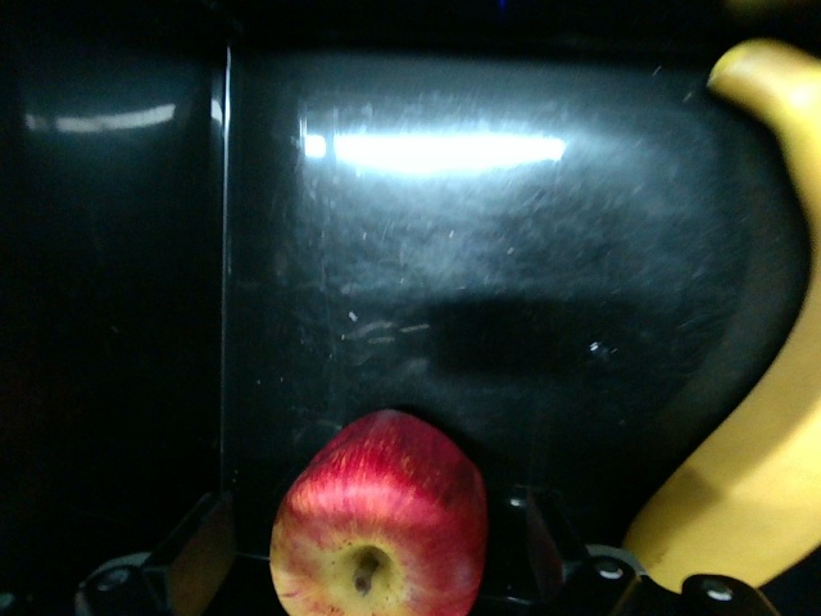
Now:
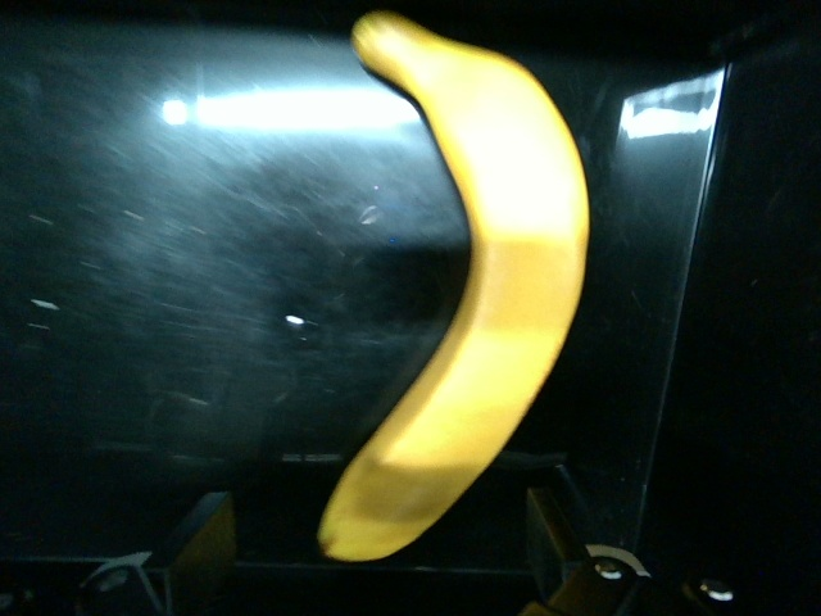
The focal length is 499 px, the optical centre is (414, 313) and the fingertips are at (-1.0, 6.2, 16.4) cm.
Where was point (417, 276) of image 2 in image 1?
[732, 310]
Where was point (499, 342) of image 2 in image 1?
out of view
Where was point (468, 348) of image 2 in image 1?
out of view
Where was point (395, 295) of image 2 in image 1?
[705, 328]
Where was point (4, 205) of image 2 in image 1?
[335, 221]
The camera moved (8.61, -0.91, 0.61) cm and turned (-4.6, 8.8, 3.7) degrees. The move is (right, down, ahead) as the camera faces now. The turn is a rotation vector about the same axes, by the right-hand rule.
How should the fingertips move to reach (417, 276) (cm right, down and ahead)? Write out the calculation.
In image 1: (732, 310)
Lens distortion: small
With the camera's turn undone = (732, 310) rotated by (4.6, -8.8, -3.7) degrees = (632, 255)
Disparity in x = 632 - 417 = 215 px
Pixels from centre = 632 - 414 = 218 px
Depth = (focal length * move right - pixels from centre * move ahead) / disparity = (499 * 8.61 - 218 * 0.61) / 215 = (4296.39 - 132.98) / 215 = 4163.41 / 215 = 19.4 cm
Right of the camera = (x - centre x) * depth / focal length = (417 - 414) * 19.4 / 499 = 0.1 cm
Down from the camera = (y - centre y) * depth / focal length = (276 - 313) * 19.4 / 499 = -1.4 cm
From the fingertips = (right, down, depth) - fingertips = (0.1, -1.4, 19.4) - (-1.0, 6.2, 16.4) = (1.1, -7.6, 3.0) cm
Between the fingers? no
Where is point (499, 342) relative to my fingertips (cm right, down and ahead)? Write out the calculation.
In image 1: out of view, so can't triangulate
Estimated depth: about 15.9 cm
Right of the camera = (x - centre x) * depth / focal length = (499 - 414) * 15.9 / 499 = 2.7 cm
Down from the camera = (y - centre y) * depth / focal length = (342 - 313) * 15.9 / 499 = 0.9 cm
From the fingertips = (right, down, depth) - fingertips = (2.7, 0.9, 15.9) - (-1.0, 6.2, 16.4) = (3.7, -5.3, -0.5) cm
Between the fingers? no
